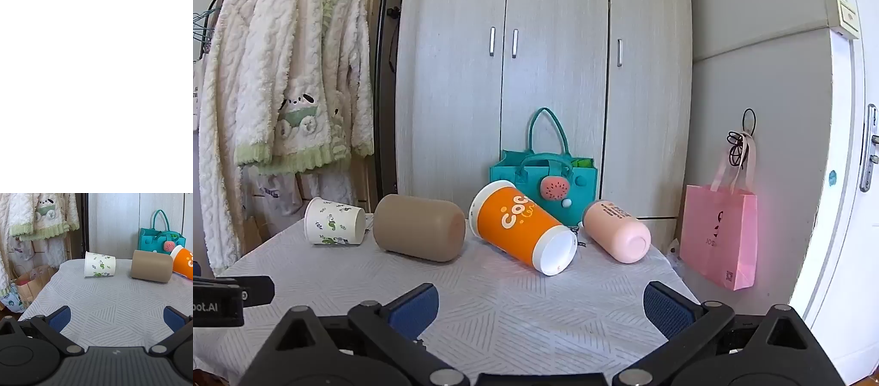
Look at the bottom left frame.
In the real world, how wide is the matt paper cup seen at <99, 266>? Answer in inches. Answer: ~3.2 in
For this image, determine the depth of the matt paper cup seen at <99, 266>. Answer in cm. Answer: ~37.0 cm
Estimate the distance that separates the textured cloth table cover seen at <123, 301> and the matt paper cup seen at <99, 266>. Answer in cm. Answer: ~11.9 cm
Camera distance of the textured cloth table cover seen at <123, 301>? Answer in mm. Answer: ~298 mm
